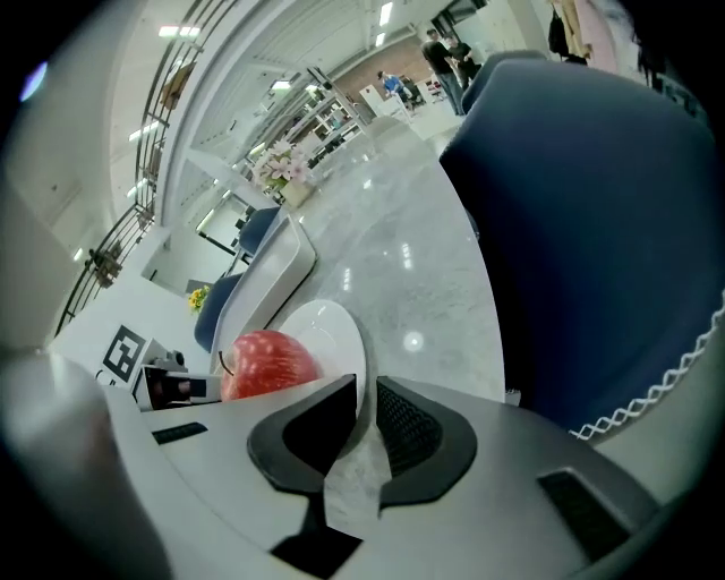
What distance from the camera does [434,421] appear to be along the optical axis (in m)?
0.055

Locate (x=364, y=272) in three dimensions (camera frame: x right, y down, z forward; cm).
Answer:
(0.0, -2.1, 17.6)

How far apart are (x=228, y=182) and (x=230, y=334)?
3.204 metres

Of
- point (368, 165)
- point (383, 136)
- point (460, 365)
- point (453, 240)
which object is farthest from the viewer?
point (383, 136)

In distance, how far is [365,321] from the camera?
5.86 inches

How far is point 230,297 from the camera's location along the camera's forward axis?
1.452ft

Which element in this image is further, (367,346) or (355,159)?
(355,159)

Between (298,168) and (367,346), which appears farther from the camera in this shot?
(298,168)

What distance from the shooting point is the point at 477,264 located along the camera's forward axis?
0.110 m

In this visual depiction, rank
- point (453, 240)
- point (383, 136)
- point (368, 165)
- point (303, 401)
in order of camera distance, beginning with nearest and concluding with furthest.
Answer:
point (303, 401)
point (453, 240)
point (368, 165)
point (383, 136)

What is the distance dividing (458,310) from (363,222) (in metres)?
0.168

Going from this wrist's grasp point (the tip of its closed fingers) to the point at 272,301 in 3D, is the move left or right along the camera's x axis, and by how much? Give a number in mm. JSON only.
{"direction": "left", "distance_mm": 130}

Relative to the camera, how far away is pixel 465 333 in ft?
0.320

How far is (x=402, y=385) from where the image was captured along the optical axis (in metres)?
0.089

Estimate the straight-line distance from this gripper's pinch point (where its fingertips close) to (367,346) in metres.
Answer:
0.032

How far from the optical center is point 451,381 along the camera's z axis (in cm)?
9.1

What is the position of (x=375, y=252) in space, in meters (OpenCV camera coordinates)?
(0.012, -0.043, 0.179)

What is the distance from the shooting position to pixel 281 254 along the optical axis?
0.340m

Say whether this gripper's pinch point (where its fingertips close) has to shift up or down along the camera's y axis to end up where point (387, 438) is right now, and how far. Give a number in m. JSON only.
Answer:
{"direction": "down", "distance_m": 0.039}

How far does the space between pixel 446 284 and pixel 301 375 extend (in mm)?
127

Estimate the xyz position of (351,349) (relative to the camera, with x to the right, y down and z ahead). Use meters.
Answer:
(-0.010, 0.046, 0.133)

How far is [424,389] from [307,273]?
0.211 meters

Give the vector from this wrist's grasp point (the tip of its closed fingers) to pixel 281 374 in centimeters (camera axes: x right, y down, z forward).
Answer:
(-5.2, 0.5, 0.2)

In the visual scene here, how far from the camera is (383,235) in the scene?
0.600 ft

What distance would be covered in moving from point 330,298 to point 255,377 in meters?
0.111

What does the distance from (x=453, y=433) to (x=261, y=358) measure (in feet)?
0.399

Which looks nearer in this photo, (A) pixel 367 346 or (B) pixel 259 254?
(A) pixel 367 346
